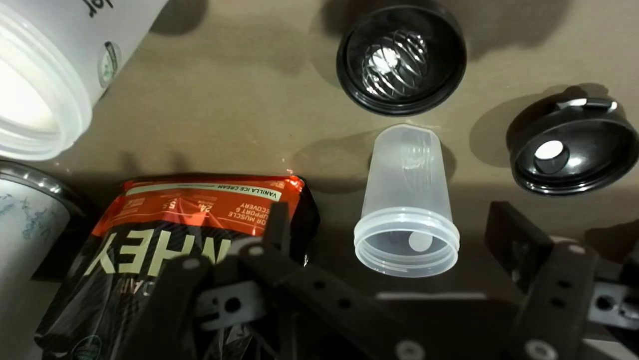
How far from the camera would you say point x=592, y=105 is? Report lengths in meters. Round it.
0.30

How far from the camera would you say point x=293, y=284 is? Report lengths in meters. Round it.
0.09

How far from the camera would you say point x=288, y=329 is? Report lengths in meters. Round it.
0.10

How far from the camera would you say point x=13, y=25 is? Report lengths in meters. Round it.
0.15

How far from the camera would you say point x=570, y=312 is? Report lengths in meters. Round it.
0.08

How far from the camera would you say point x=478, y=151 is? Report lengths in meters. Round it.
0.40

